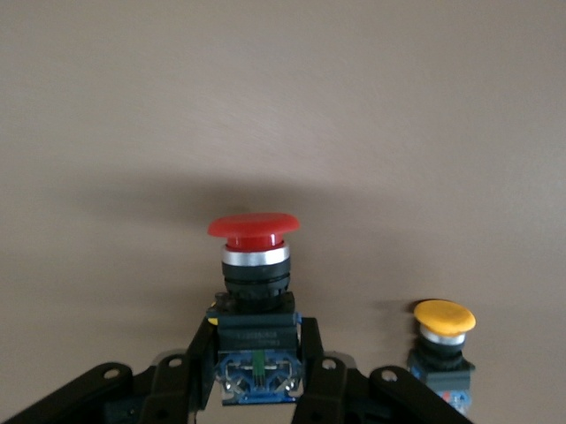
Query: Tell me the distance from the viewpoint to the yellow-capped button at <442, 340>. A rough figure will do.
Result: That's 9 inches.
Query: Let me know the depth of the spot at <307, 33>. A rough figure will do.
Result: Looks like 9 inches.
Query: Please tell me the depth of the spot at <98, 214> as seen from the camera. A rough figure will do.
Result: Its depth is about 9 inches.
Query: Which of these two is further from the camera: the spot at <52, 25>, the spot at <488, 212>?
Result: Probably the spot at <488, 212>.
